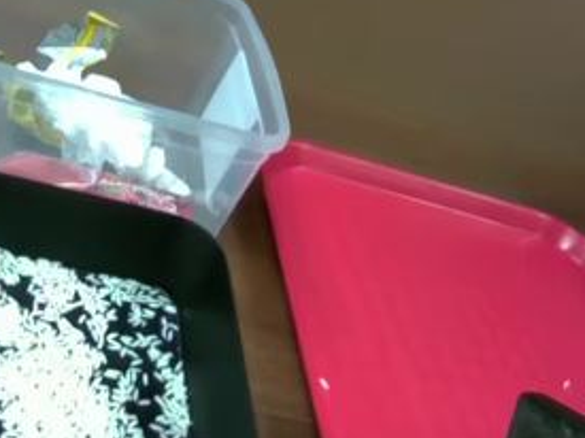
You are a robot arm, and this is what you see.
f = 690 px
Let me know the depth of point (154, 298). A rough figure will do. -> About 34 centimeters from the camera.
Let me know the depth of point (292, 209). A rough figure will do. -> About 47 centimeters from the camera.
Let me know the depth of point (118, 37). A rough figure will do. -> About 44 centimeters from the camera.
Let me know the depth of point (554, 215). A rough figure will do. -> About 65 centimeters from the camera.
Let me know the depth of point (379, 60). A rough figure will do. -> About 66 centimeters from the camera.
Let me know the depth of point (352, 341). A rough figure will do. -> About 39 centimeters from the camera.
